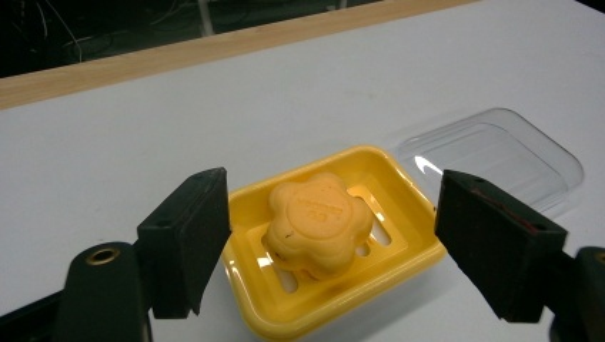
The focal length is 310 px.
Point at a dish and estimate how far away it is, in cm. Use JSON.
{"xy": [400, 235], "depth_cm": 20.8}
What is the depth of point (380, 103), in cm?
30.7
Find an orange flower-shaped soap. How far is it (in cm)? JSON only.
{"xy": [318, 223], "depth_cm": 17.2}
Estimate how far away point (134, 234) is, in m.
0.214
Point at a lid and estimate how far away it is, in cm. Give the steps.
Pixel: (501, 151)
Edge pixels: (393, 147), (583, 169)
Apparent size = sqrt((583 - 393)^2 + (169 - 147)^2) = 191 px
True size: about 16.3 cm
Distance = focal length * true size / apparent size = 310 * 16.3 / 191 = 26.5 cm
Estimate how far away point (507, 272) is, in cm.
7.0
